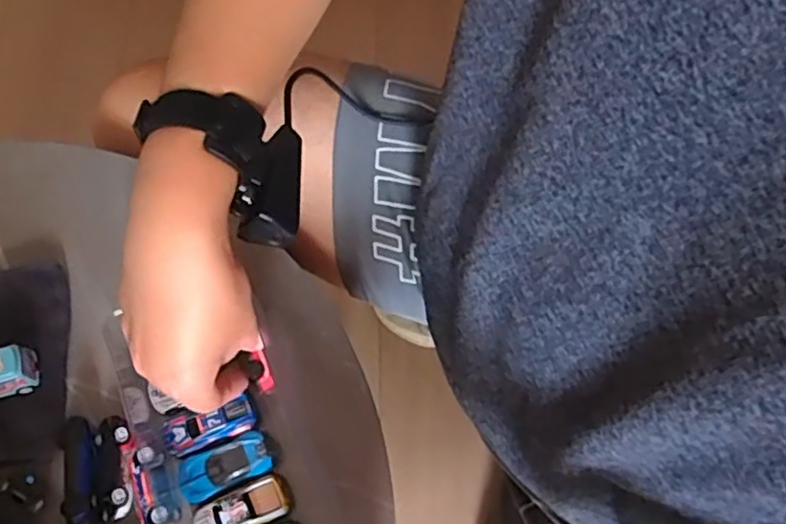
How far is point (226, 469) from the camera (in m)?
0.432
